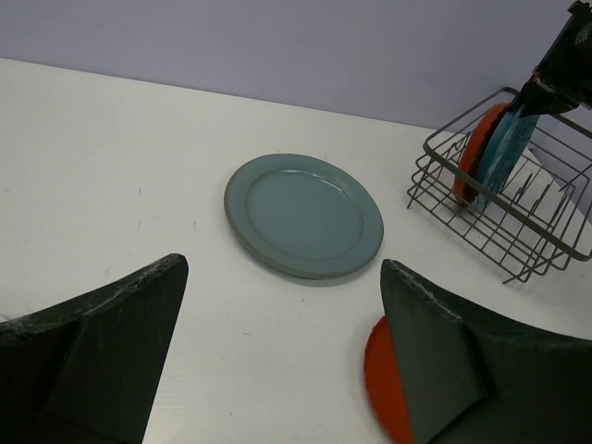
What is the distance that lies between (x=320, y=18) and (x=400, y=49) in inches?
6.19

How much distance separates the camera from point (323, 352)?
382 mm

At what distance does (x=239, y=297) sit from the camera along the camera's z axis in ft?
1.309

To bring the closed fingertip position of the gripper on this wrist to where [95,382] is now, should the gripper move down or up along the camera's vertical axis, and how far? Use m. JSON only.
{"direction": "down", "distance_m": 0.020}

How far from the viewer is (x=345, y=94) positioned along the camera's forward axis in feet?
2.273

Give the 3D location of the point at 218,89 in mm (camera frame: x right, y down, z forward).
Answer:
(-139, -245, 652)

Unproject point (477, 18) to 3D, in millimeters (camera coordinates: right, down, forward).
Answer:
(311, -353, 615)

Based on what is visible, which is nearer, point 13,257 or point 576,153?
point 13,257

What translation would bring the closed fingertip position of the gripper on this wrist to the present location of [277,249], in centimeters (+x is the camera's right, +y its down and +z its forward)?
(-1.6, 1.2, 29.1)

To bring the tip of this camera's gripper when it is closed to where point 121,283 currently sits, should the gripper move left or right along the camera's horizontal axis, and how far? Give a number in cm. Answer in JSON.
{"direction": "left", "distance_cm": 4.6}

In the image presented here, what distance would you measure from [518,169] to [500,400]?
2.660ft

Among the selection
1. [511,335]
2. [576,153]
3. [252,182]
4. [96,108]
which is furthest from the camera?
[576,153]

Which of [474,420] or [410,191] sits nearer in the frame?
[474,420]

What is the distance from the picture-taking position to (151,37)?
575 millimetres

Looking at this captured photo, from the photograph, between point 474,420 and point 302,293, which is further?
point 302,293

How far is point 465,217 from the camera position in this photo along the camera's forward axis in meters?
0.597

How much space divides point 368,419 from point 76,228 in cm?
37.0

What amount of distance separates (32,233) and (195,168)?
209 mm

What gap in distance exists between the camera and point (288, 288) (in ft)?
1.388

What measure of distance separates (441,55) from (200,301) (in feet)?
1.969

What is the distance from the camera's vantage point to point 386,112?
733 mm

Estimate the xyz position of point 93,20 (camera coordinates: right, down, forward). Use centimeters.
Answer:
(-30.8, -31.2, 54.7)

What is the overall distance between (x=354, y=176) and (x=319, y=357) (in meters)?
0.316

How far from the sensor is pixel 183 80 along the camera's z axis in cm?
63.3

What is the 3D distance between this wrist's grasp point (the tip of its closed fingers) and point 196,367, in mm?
241

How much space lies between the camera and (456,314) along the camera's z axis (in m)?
0.087

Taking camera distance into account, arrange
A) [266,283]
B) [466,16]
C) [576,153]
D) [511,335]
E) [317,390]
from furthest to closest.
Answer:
[576,153]
[466,16]
[266,283]
[317,390]
[511,335]
